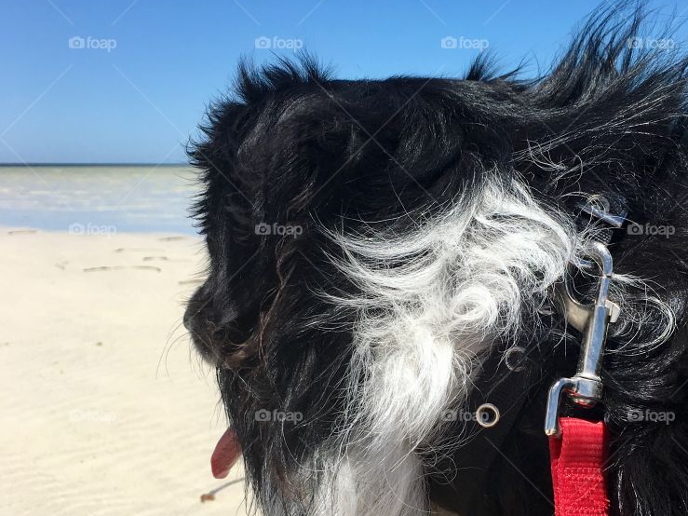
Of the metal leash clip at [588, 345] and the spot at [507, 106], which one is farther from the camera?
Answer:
spot at [507, 106]
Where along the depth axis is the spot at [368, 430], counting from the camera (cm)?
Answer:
44.3
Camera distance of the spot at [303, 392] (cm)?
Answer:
45.6
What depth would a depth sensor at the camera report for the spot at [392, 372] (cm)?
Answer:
43.9
